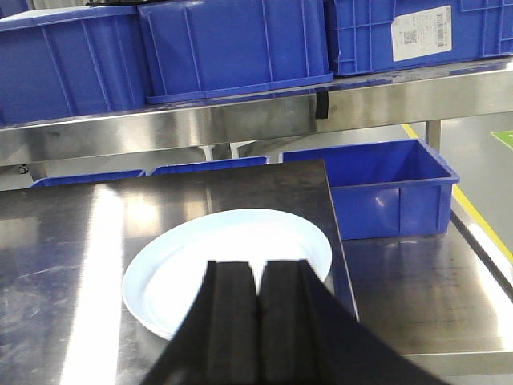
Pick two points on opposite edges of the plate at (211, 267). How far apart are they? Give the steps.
Real size ≈ 18.1 cm
Opposite edges: (124, 301), (317, 227)
Size in pixels = √((317 − 124)² + (301 − 227)²) = 207 px
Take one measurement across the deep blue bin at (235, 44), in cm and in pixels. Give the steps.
Real size ≈ 32.5 cm
Opposite edges: (147, 54), (324, 35)
Size in pixels = √((324 − 147)² + (54 − 35)²) = 178 px
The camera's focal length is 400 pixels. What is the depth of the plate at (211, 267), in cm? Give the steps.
Depth = focal length × real size / size in pixels = 400 × 18.1 / 207 = 35.0 cm
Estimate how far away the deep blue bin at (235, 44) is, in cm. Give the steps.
Depth = focal length × real size / size in pixels = 400 × 32.5 / 178 = 73.0 cm
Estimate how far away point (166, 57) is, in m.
0.744
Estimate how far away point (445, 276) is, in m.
0.958
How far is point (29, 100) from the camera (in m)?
0.671
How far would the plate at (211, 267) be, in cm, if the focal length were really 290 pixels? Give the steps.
Depth = focal length × real size / size in pixels = 290 × 18.1 / 207 = 25.4 cm
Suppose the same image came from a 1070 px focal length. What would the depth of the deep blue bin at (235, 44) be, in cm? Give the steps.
Depth = focal length × real size / size in pixels = 1070 × 32.5 / 178 = 195.4 cm
